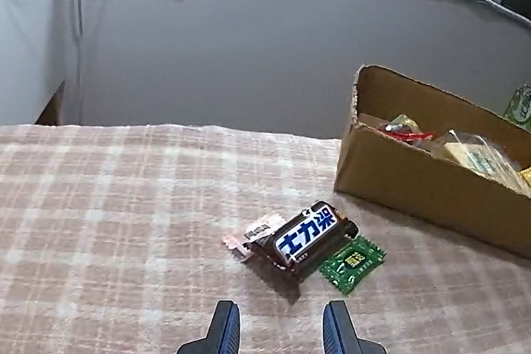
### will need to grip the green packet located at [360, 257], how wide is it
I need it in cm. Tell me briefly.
Around 2.5 cm across.

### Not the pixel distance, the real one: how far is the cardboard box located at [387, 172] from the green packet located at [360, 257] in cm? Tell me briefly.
Somewhere around 7.3 cm.

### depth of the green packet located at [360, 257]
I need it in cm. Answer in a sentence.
That's 25.1 cm.

